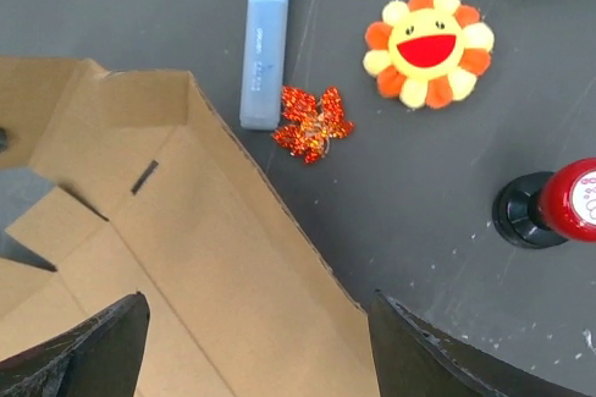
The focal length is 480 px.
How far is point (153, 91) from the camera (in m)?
0.220
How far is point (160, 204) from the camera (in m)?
0.273
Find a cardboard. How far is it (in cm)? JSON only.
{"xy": [160, 210], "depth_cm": 27.4}
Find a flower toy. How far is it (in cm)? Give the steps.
Pixel: (431, 43)
Endpoints: (394, 96), (460, 1)
Span in the image = √((460 - 394)² + (96 - 1)²) = 116 px
Actual span ≈ 6.2 cm
Depth = focal length · actual span / span in the image = 480 · 6.2 / 116 = 25.7 cm
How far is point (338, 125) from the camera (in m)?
0.277
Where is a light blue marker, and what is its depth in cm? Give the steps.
Pixel: (263, 53)
Endpoints: (246, 34), (285, 37)
Span in the image = √((285 - 246)² + (37 - 34)²) = 39 px
Actual span ≈ 2.3 cm
Depth = focal length · actual span / span in the image = 480 · 2.3 / 39 = 28.3 cm
